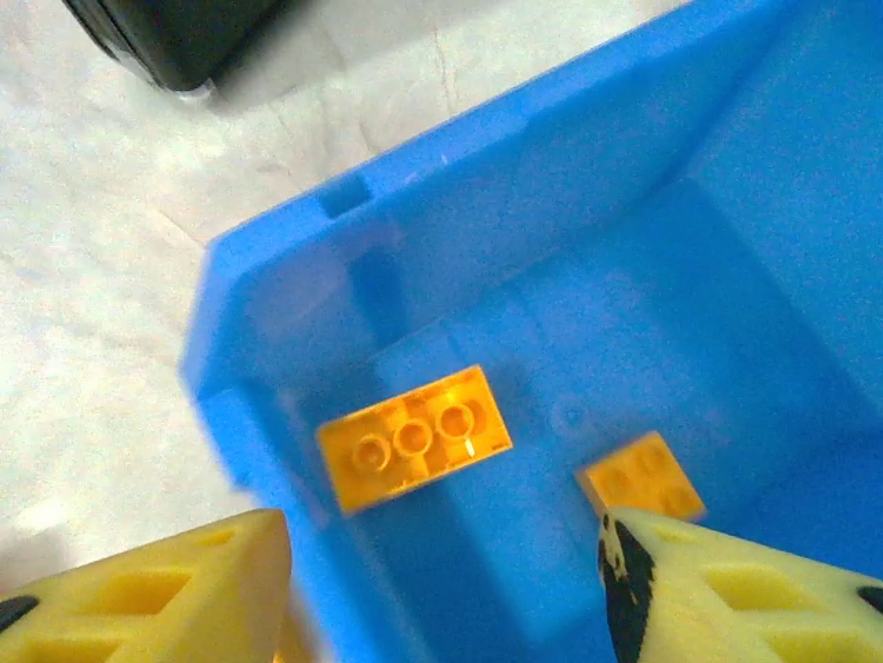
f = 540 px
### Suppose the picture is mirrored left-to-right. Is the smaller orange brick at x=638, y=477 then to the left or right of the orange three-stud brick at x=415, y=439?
Left.

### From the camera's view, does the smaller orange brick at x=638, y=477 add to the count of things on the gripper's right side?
Yes.

